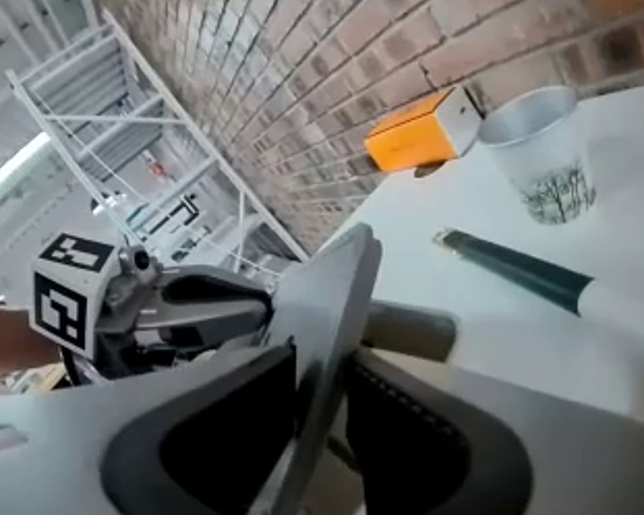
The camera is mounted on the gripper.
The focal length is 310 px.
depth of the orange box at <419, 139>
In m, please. 0.403
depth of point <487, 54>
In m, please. 0.319
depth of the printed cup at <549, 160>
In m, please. 0.163
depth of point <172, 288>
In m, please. 0.269
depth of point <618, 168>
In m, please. 0.187
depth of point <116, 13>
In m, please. 1.129
